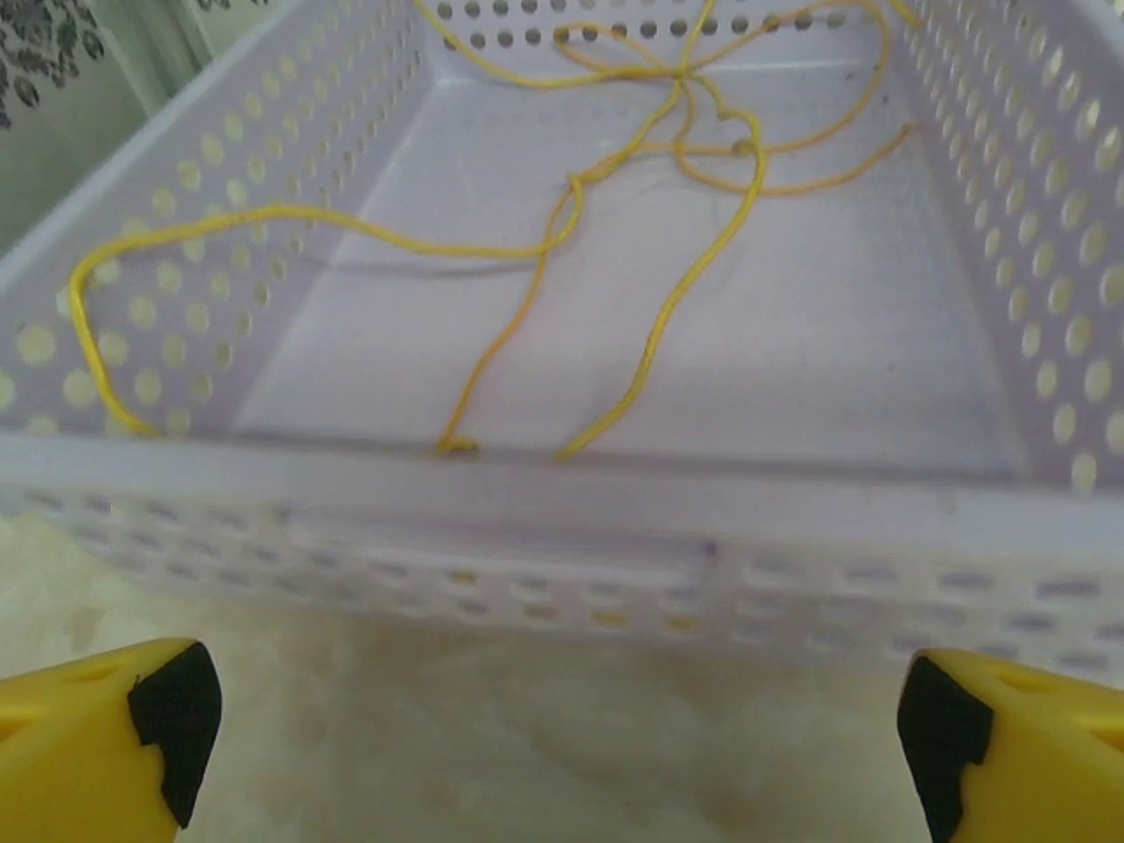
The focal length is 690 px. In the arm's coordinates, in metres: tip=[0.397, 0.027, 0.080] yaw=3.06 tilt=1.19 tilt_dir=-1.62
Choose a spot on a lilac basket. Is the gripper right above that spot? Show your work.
Lilac basket: at (527, 483)
Where the gripper would land: (582, 809)
Offset right in the picture ≈ -0.003 m
Offset up in the picture ≈ 0.024 m
Picture right, in the arm's axes = (cos(yaw), sin(yaw)) = (cos(3.06), sin(3.06)) = (-0.997, 0.082)
Picture up, in the arm's axes = (-sin(yaw), cos(yaw)) = (-0.082, -0.997)
Move = offset right × picture right + offset up × picture up = -0.003 × (-0.997, 0.082) + 0.024 × (-0.082, -0.997) = (0.001, -0.024) m
Target = tip + move = (0.397, 0.027) + (0.001, -0.024) = (0.398, 0.003) m
Distance to move = √(0.001² + (-0.024)²) = 0.024 m
Lined up (within 0.02 m)? 0.024 ≥ 0.02, so no
